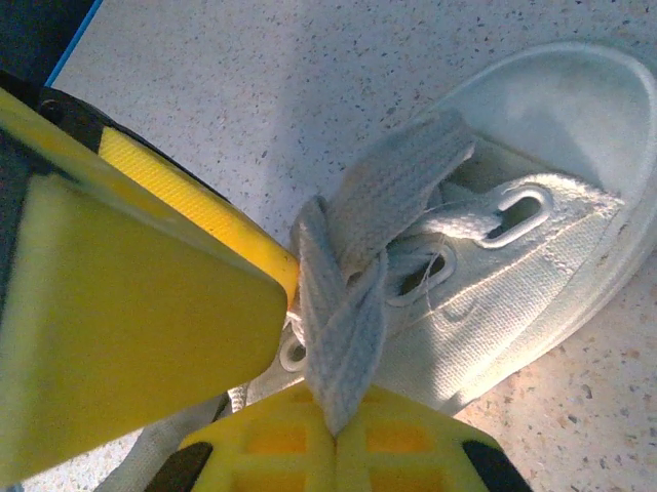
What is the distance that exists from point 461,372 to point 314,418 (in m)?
0.058

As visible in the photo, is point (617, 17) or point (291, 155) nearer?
point (617, 17)

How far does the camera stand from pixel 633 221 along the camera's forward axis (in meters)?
0.110

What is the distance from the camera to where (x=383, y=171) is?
103 millimetres

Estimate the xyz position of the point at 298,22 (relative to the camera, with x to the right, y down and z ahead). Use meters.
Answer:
(-0.022, -0.157, 0.274)

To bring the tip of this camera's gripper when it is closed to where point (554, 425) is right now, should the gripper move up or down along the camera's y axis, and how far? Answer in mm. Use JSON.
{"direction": "down", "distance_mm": 27}

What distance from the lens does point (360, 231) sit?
9.8 centimetres

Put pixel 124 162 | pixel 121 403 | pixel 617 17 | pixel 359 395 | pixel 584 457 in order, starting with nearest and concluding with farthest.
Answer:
pixel 121 403, pixel 359 395, pixel 124 162, pixel 584 457, pixel 617 17

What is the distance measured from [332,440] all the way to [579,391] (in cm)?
11.5

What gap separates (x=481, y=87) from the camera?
13.5 cm

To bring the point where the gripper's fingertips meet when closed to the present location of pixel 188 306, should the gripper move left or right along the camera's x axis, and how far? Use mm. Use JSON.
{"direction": "left", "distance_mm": 20}

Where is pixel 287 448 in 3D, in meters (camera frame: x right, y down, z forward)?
(-0.008, 0.036, 0.073)

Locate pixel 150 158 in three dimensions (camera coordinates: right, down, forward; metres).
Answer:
(-0.045, -0.023, 0.101)

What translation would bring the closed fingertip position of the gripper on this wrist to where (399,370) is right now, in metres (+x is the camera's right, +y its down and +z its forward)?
(0.018, -0.001, 0.019)

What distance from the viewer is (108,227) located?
0.139 feet

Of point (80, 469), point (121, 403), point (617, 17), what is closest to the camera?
point (121, 403)

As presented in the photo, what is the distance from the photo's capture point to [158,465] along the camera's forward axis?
0.134 meters

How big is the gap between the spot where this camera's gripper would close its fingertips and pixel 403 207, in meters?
0.049

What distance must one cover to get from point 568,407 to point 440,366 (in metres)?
0.062

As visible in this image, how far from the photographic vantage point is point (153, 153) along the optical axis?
0.107 m

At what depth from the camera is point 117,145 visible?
0.101m

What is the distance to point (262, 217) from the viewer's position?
0.240 meters

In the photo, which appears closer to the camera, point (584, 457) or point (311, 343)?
point (311, 343)

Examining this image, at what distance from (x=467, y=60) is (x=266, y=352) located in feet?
0.618

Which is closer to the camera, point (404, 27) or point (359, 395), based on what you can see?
point (359, 395)

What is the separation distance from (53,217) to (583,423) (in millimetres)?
162

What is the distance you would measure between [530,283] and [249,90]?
0.772 feet
